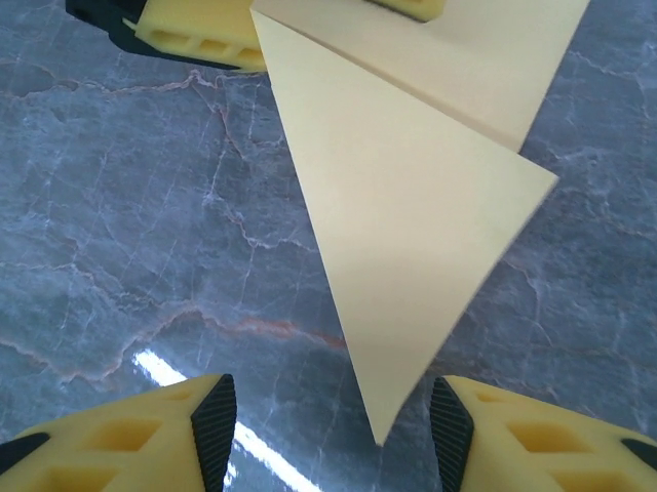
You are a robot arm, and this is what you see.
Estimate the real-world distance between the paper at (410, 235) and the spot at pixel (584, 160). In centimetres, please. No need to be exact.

6 centimeters.

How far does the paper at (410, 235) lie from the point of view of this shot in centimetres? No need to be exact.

13 centimeters.

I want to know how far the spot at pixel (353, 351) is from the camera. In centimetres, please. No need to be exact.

13 centimeters.

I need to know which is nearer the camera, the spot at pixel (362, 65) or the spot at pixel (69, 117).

The spot at pixel (362, 65).

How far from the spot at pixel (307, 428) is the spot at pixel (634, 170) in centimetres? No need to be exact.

14 centimeters.

